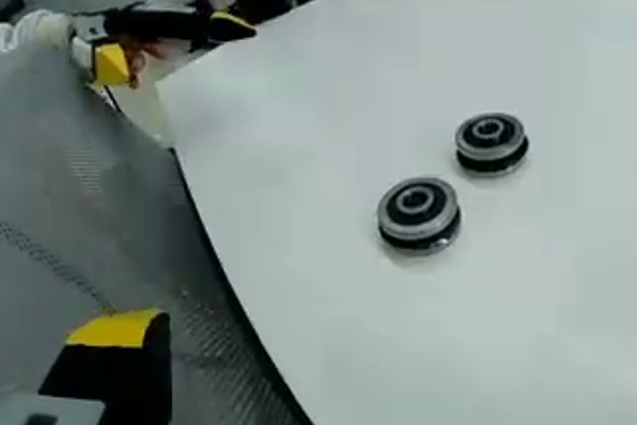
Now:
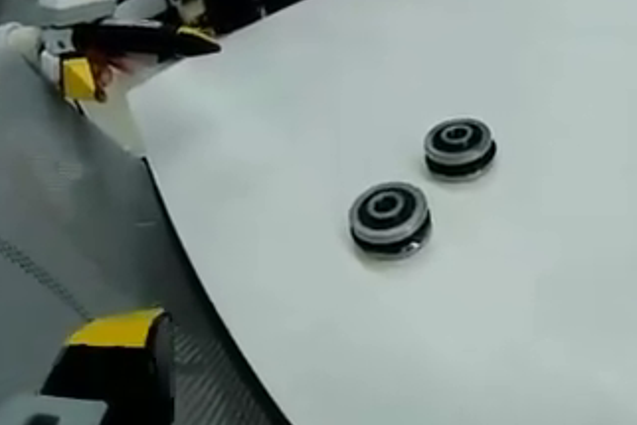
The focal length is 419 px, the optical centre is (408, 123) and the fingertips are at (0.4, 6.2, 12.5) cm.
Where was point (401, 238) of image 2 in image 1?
[430, 234]
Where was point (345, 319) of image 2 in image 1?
[370, 315]
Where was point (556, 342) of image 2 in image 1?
[580, 342]
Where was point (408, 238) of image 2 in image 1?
[437, 234]
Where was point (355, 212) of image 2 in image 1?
[383, 207]
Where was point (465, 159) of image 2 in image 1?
[497, 154]
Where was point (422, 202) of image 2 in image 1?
[452, 198]
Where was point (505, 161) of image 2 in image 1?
[535, 157]
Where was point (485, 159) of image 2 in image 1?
[517, 155]
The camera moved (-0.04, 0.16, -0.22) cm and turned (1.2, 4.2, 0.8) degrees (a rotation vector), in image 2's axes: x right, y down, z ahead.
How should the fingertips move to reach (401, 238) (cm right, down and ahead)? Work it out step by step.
Match in image 1: (430, 234)
Lens distortion: small
With the camera's turn undone = (430, 234) rotated by (-1.2, -4.2, -0.8) degrees = (401, 243)
Disparity in y = 243 − 238 = 5 px, too small to triangulate
Estimated depth ≈ 19.9 cm
Right of the camera = (x − centre x) × depth / focal length = (401 − 408) × 19.9 / 419 = -0.3 cm
Down from the camera = (y − centre y) × depth / focal length = (238 − 123) × 19.9 / 419 = 5.5 cm
Offset = (right, down, depth) − fingertips = (-0.3, 5.5, 19.9) − (0.4, 6.2, 12.5) = (-0.7, -0.7, 7.4) cm
Between the fingers? no
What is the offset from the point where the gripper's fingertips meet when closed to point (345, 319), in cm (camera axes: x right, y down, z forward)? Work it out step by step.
Match in image 1: (370, 315)
Lens distortion: too large to triangulate
Estimated depth ≈ 18.0 cm
Right of the camera ≈ -3.0 cm
Down from the camera ≈ 9.2 cm
Offset = (right, down, depth) − fingertips = (-3.0, 9.2, 18.0) − (0.4, 6.2, 12.5) = (-3.4, 3.0, 5.5) cm
Between the fingers? no
